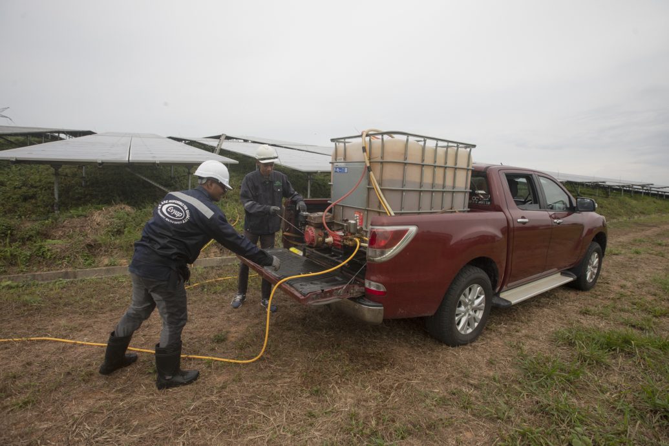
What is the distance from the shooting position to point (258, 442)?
205 cm

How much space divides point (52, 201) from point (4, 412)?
19.4 feet

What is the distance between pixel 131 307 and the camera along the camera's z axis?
8.82 feet

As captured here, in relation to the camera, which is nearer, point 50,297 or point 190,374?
point 190,374

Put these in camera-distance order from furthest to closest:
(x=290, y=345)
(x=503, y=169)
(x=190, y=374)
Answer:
(x=503, y=169)
(x=290, y=345)
(x=190, y=374)

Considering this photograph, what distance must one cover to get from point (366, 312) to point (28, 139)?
15446 millimetres

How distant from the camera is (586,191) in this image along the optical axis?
763 inches

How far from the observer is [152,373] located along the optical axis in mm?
2773

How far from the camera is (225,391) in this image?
2527mm

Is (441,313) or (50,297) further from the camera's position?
(50,297)

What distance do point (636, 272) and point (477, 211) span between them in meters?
4.45

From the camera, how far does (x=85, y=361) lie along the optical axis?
2.90m

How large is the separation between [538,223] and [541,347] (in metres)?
1.41

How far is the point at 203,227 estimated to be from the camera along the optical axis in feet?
8.36

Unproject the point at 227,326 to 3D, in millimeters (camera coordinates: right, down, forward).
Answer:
(-1163, 1125, 3611)

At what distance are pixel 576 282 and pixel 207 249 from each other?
6051 millimetres

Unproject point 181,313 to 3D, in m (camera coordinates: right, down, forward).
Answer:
(-1.21, 0.72, 2.64)

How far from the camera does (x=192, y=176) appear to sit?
9.32 meters

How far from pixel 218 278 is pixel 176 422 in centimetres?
297

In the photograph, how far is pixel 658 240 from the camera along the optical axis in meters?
9.09

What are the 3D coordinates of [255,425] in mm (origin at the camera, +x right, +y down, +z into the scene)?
(-517, 1328, 2184)

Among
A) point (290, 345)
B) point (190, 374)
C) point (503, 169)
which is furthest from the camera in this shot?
point (503, 169)

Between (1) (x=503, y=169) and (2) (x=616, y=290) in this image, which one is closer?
(1) (x=503, y=169)
